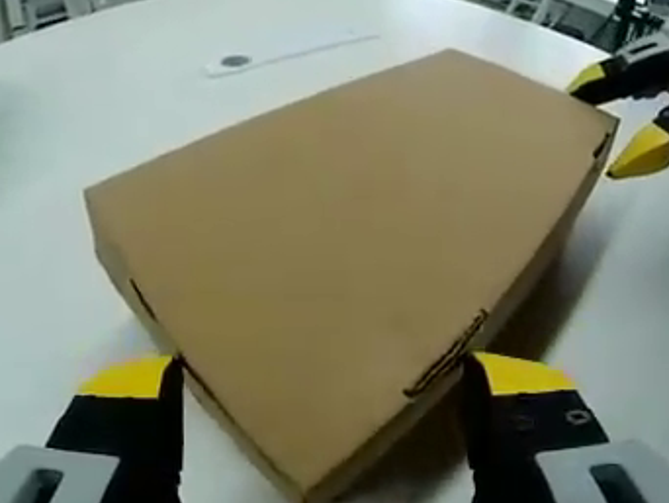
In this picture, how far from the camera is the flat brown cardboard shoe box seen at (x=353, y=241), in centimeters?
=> 14.5 centimeters
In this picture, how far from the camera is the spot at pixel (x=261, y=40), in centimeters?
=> 55.9 centimeters
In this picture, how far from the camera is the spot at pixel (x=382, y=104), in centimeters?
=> 21.3 centimeters
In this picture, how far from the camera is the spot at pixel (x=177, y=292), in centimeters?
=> 12.6 centimeters
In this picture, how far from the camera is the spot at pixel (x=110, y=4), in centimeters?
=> 164.1 centimeters
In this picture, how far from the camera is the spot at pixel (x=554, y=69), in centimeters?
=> 54.8 centimeters
